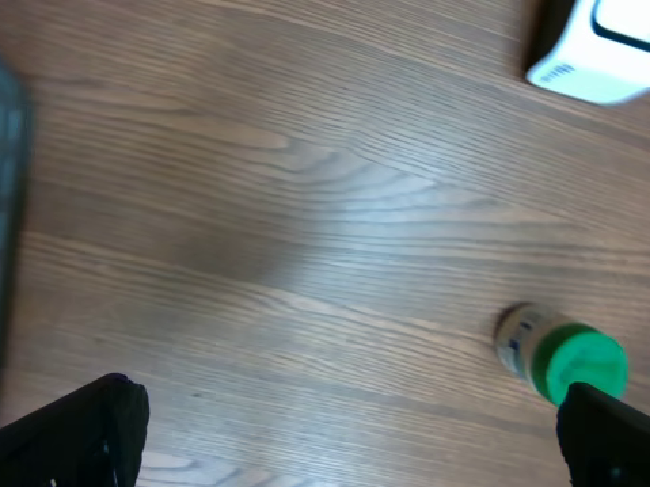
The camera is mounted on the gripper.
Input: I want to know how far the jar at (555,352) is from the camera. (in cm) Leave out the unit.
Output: 31.9
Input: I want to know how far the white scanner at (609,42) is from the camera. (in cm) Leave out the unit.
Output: 31.5
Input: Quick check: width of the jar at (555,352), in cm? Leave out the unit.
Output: 6.1
